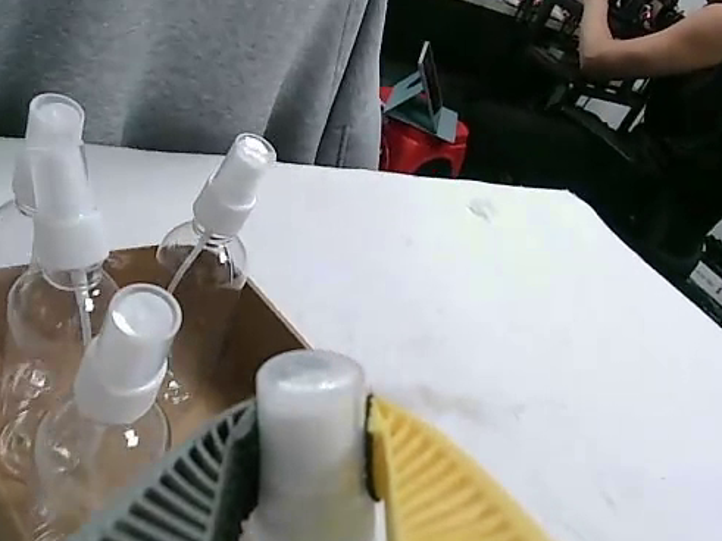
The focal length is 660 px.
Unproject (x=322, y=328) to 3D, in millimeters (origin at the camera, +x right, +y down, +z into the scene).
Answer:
(-24, 37, 421)

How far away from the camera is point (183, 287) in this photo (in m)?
0.289

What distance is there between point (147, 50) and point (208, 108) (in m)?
0.066

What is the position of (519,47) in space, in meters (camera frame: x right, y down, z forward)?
(0.416, -0.585, 1.766)

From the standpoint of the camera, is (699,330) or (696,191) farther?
(696,191)

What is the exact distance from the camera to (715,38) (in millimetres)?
1278

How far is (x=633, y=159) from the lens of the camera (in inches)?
57.69

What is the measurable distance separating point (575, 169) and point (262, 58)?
1.180 metres

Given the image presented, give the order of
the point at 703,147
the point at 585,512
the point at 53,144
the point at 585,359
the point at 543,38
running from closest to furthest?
the point at 53,144 < the point at 585,512 < the point at 585,359 < the point at 703,147 < the point at 543,38

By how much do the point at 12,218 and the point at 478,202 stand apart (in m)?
0.483

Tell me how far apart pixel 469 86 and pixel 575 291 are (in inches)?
47.46

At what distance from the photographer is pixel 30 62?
0.421 metres

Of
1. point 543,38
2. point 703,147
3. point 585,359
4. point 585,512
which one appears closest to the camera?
point 585,512

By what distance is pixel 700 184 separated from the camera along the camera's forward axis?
1422 mm

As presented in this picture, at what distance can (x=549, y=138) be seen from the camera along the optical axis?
1.545 m

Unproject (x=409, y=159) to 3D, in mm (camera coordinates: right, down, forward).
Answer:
(110, -253, 1515)

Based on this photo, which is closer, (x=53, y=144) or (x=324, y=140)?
(x=53, y=144)

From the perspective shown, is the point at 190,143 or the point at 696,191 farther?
the point at 696,191

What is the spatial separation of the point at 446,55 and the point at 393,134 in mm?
399

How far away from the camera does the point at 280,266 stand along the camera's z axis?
1.488ft

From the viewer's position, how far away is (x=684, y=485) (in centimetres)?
43.6

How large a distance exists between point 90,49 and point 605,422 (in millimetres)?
423

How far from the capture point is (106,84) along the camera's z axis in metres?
0.451
